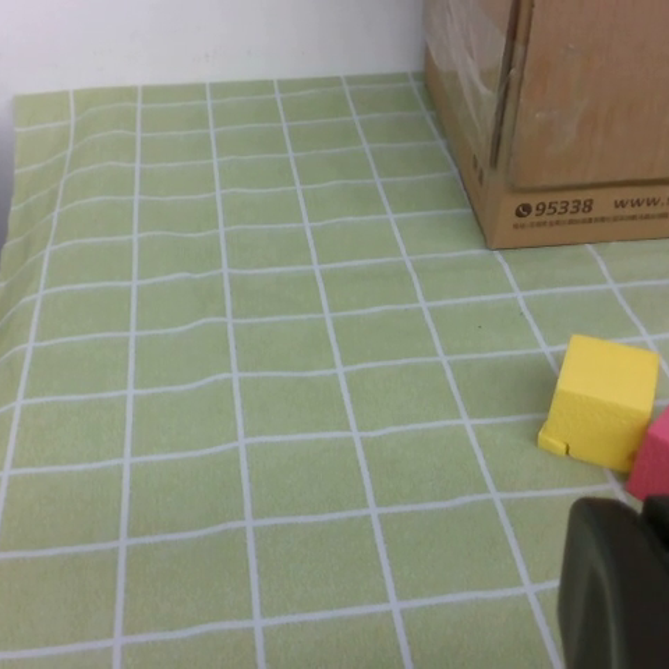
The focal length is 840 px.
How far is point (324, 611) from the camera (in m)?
0.31
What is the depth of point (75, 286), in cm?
45.9
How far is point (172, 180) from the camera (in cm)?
54.1
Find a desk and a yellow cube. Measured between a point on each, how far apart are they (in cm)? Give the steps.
Desk: pixel (209, 420), depth ≈ 38.1 cm
Yellow cube: pixel (601, 399), depth ≈ 33.7 cm
Difference across the image ≈ 16.2 cm
Depth difference = 38.1 − 33.7 = 4.4 cm
Total distance = √(difference across the image² + depth difference²) = √(16.2² + 4.4²) = 16.8 cm
